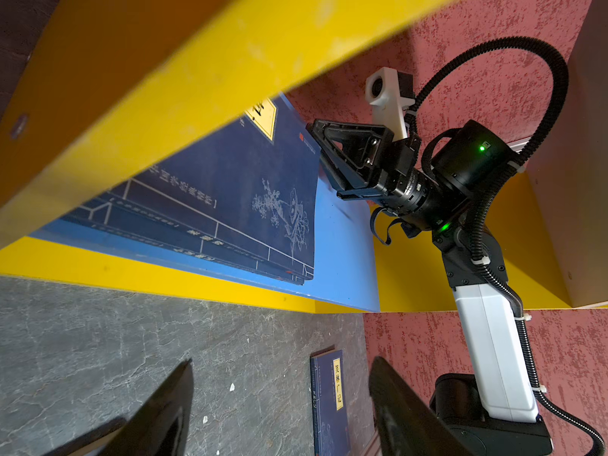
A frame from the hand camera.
Comparing how far point (228,415) and point (40,333) are from the camera, the nearer is point (40,333).
In the real scene, point (40,333) and point (562,212) are separated by 21.8 inches, point to point.
Relative to the camera, point (225,387) sits at a depth of 12.7 inches.
